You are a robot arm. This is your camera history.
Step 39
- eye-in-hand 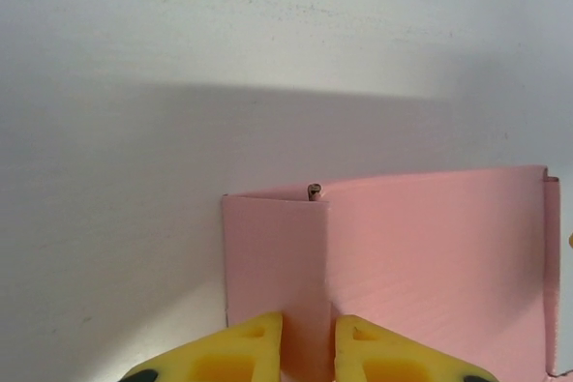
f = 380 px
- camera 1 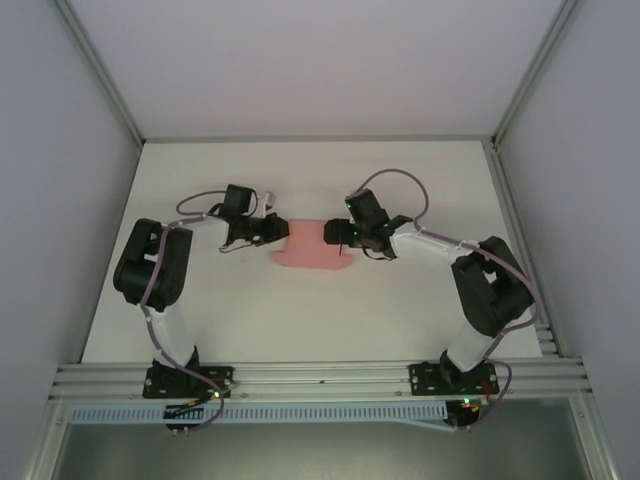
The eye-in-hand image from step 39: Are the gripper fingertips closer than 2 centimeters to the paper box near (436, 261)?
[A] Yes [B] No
[B] No
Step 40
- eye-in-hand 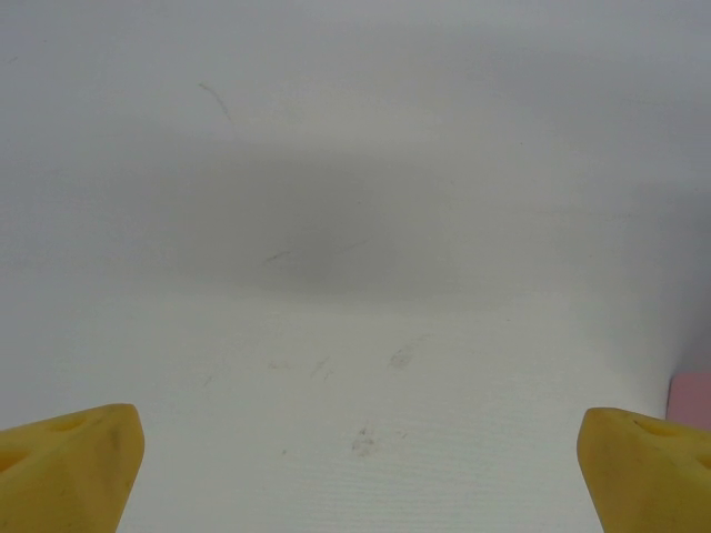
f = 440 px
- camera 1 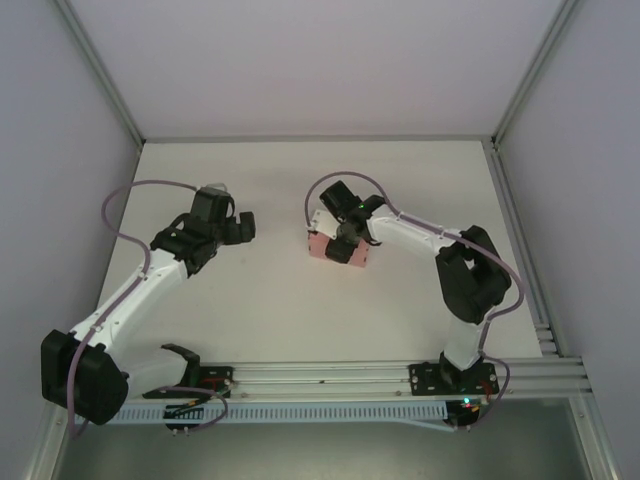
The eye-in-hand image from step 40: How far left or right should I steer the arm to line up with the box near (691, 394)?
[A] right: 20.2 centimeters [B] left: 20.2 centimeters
[A] right: 20.2 centimeters
